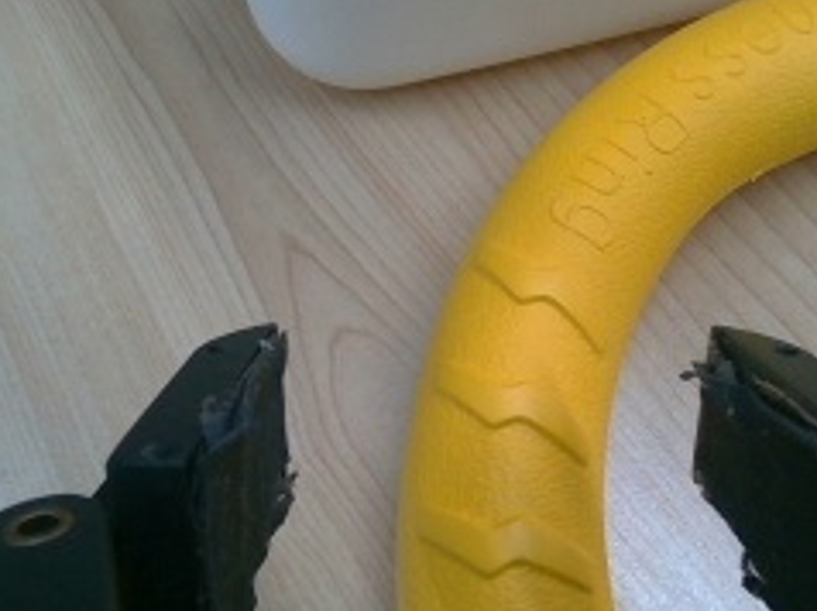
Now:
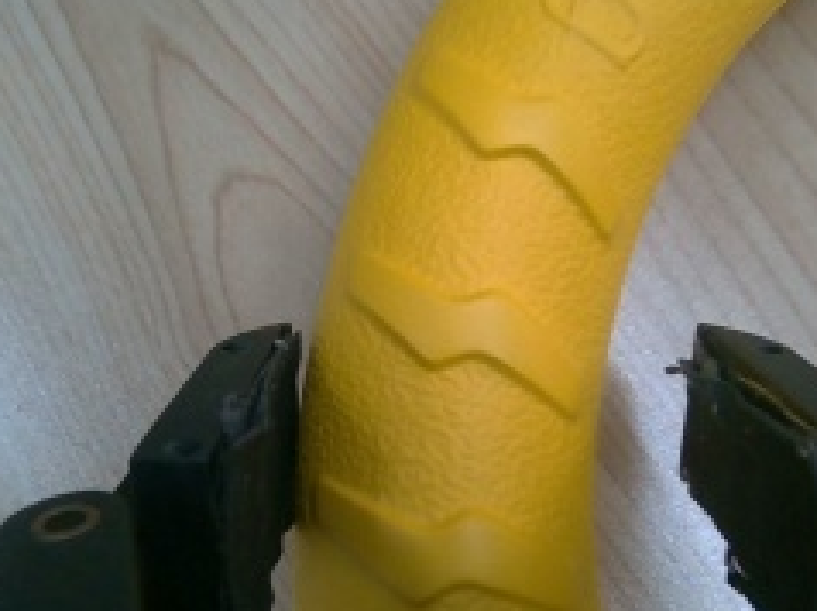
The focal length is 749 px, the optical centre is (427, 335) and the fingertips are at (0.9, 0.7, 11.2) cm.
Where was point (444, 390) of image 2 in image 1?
[501, 442]
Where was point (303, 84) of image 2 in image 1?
[391, 269]
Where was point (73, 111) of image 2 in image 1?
[233, 289]
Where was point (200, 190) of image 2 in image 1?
[320, 340]
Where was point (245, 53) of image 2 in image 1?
[350, 250]
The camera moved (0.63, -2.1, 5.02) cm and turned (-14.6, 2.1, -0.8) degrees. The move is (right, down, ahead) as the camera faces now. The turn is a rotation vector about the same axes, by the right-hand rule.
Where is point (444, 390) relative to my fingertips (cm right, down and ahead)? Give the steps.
In image 1: (501, 442)
Lens distortion: small
With the camera's turn undone = (501, 442) rotated by (14.6, -2.1, 0.8) degrees = (473, 251)
Parallax in y = 251 - 390 = -139 px
Pixels from centre = 251 - 335 = -84 px
Depth = (focal length · move down - pixels from centre · move ahead) / parallax = (749 · (-2.1) - (-84) · 5.02) / (-139) = (-1572.9 - (-421.68)) / (-139) = -1151.22 / (-139) = 8.3 cm
Right of the camera = (x - centre x) · depth / focal length = (444 - 427) · 8.3 / 749 = 0.2 cm
Down from the camera = (y - centre y) · depth / focal length = (390 - 335) · 8.3 / 749 = 0.6 cm
From the fingertips = (right, down, depth) - fingertips = (0.2, 0.6, 8.3) - (0.9, 0.7, 11.2) = (-0.7, -0.1, -2.9) cm
If I closed now, would that point be between the fingertips? maybe
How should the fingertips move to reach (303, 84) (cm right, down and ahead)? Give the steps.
In image 1: (391, 269)
Lens distortion: small
With the camera's turn undone = (391, 269) rotated by (14.6, -2.1, 0.8) degrees = (363, 67)
Parallax in x = 363 - 303 = 60 px
Pixels from centre = 363 - 427 = -64 px
Depth = (focal length · move right - pixels from centre · move ahead) / parallax = (749 · 0.63 - (-64) · 5.02) / 60 = (471.87 - (-321.28)) / 60 = 793.15 / 60 = 13.2 cm
Right of the camera = (x - centre x) · depth / focal length = (303 - 427) · 13.2 / 749 = -2.2 cm
Down from the camera = (y - centre y) · depth / focal length = (84 - 335) · 13.2 / 749 = -4.4 cm
From the fingertips = (right, down, depth) - fingertips = (-2.2, -4.4, 13.2) - (0.9, 0.7, 11.2) = (-3.1, -5.1, 2.0) cm
If I closed now, would that point be between the fingertips? no
